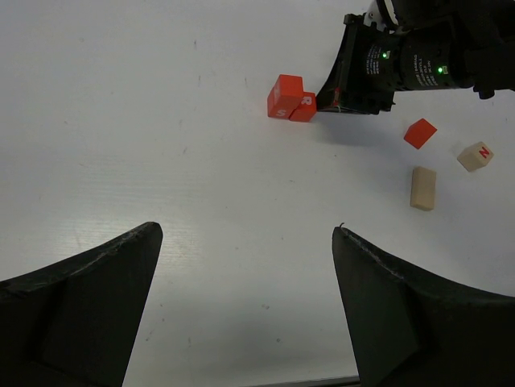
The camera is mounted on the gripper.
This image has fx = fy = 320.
The gripper is, relative to the red block at (x=285, y=97) in this image, on the left.
In image coordinates, the red-orange cube at (x=421, y=131) lies on the following side of the gripper: right.
